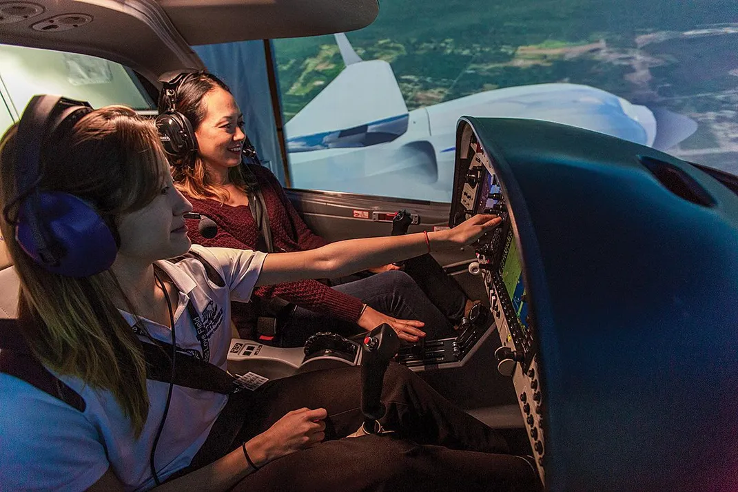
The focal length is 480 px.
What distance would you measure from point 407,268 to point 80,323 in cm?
127

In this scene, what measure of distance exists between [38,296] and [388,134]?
426 centimetres

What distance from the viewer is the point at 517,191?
2.41 ft

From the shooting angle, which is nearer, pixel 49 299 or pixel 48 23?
pixel 49 299

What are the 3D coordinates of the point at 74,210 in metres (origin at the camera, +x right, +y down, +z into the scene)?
(-0.42, -0.05, 0.68)

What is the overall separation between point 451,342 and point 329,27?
1.21 metres

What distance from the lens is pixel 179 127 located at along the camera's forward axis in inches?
60.4

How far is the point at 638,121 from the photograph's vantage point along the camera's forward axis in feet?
12.7

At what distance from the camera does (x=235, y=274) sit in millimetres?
1128

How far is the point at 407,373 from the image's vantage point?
3.85ft

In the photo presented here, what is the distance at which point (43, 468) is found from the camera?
2.19 feet

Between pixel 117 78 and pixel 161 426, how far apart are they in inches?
92.0

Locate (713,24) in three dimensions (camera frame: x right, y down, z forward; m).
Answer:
(2.32, -1.49, 3.21)

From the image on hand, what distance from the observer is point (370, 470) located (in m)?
0.88

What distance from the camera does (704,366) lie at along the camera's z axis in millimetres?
644

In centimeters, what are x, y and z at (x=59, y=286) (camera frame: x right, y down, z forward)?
(-48, 6, 74)

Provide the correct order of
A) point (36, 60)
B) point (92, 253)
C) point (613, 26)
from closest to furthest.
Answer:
point (92, 253) → point (36, 60) → point (613, 26)

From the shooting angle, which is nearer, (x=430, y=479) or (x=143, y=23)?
(x=430, y=479)

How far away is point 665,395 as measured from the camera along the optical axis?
0.64 metres

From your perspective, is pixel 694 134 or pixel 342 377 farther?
pixel 694 134

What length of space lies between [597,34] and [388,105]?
6.11 ft

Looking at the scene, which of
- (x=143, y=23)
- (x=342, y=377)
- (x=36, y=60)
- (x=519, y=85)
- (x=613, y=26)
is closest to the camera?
(x=342, y=377)

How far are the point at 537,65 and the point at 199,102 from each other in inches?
136
